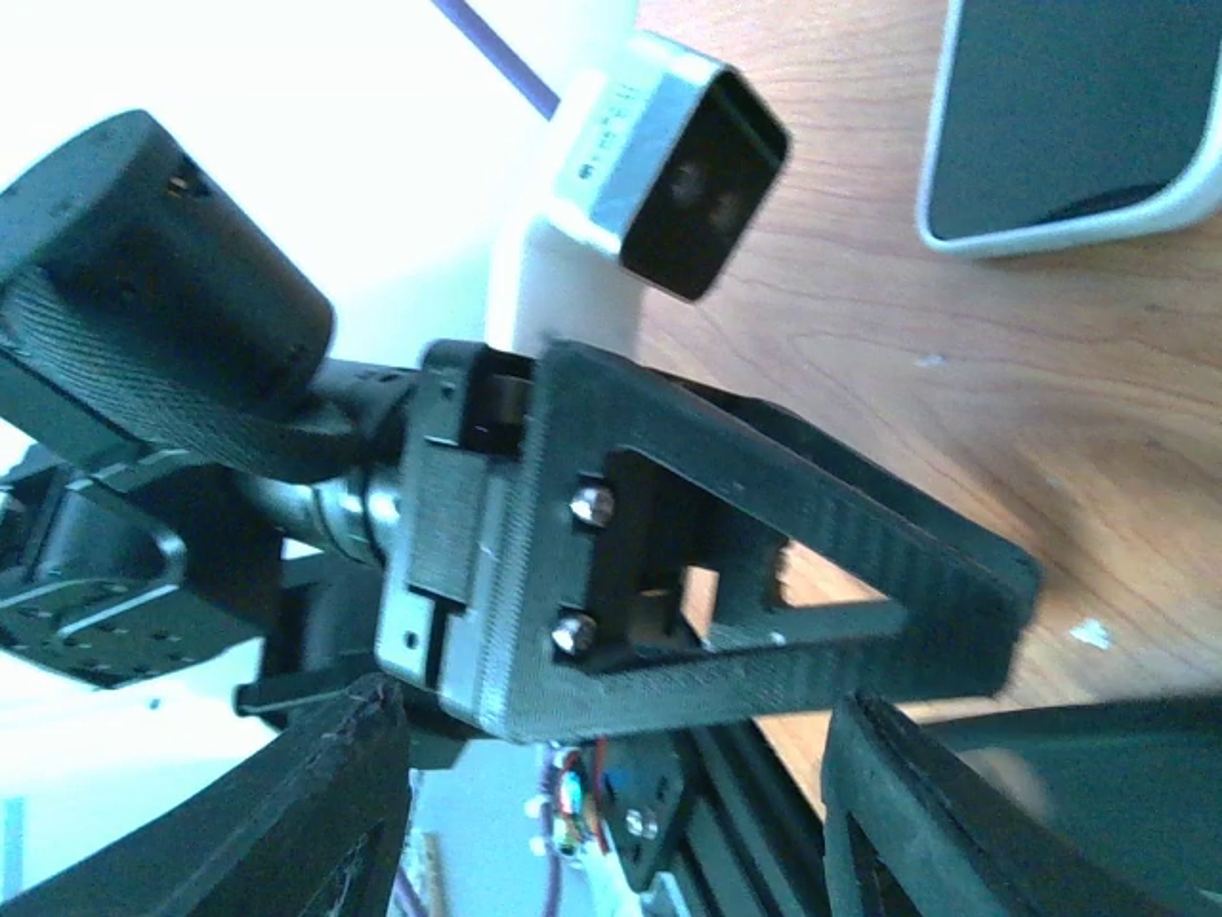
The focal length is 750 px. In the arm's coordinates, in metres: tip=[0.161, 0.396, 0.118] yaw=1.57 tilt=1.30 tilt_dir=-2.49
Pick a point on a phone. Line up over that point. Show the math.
Phone: at (1075, 119)
Where the gripper would land: (810, 713)
Error right in the image ≈ 0.024 m
Error up in the image ≈ 0.120 m
Image right, in the arm's axes = (cos(yaw), sin(yaw)) = (cos(1.57), sin(1.57)) = (0.001, 1.000)
Image up, in the arm's axes = (-sin(yaw), cos(yaw)) = (-1.000, 0.001)
Move = error right × image right + error up × image up = 0.024 × (0.001, 1.000) + 0.120 × (-1.000, 0.001) = (-0.120, 0.024) m
New position = tip + move = (0.161, 0.396) + (-0.120, 0.024) = (0.041, 0.420) m
Length of the move = √((-0.120)² + 0.024²) = 0.122 m
Lined up already (within 0.02 m)? 0.122 ≥ 0.02, so no
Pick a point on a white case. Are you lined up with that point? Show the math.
White case: at (1190, 199)
Where the gripper would land: (810, 713)
Error right in the image ≈ 0.036 m
Error up in the image ≈ 0.090 m
Image right, in the arm's axes = (cos(yaw), sin(yaw)) = (cos(1.57), sin(1.57)) = (0.001, 1.000)
Image up, in the arm's axes = (-sin(yaw), cos(yaw)) = (-1.000, 0.001)
Move = error right × image right + error up × image up = 0.036 × (0.001, 1.000) + 0.090 × (-1.000, 0.001) = (-0.090, 0.036) m
New position = tip + move = (0.161, 0.396) + (-0.090, 0.036) = (0.071, 0.432) m
Length of the move = √((-0.090)² + 0.036²) = 0.097 m
Lined up (within 0.02 m)? 0.097 ≥ 0.02, so no
